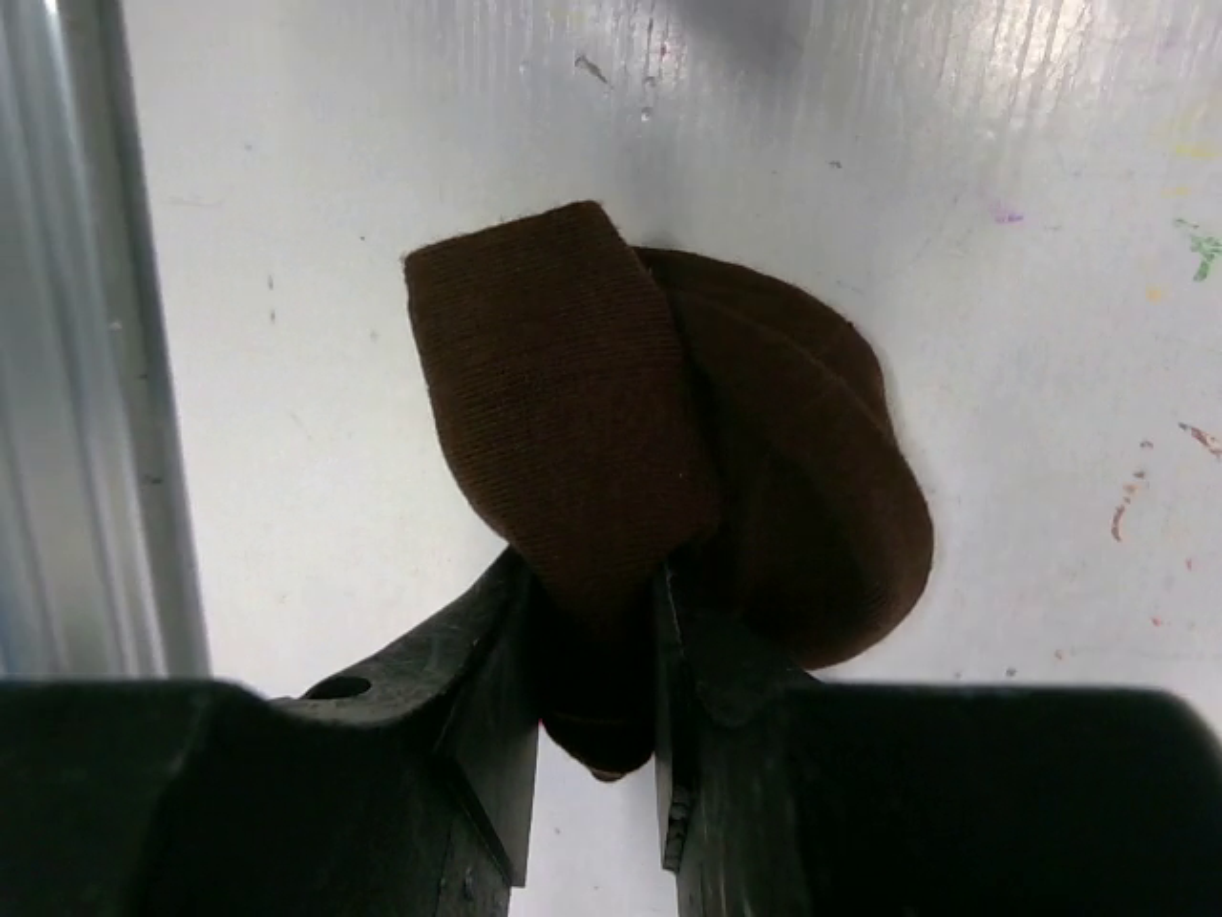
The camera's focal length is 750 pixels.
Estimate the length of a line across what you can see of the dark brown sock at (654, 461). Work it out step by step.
True size: about 7.3 cm
Edge pixels: (489, 523), (881, 377)
Apparent size = sqrt((881 - 489)^2 + (523 - 377)^2) = 418 px
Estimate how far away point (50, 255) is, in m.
0.185
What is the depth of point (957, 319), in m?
0.132
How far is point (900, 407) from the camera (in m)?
0.139
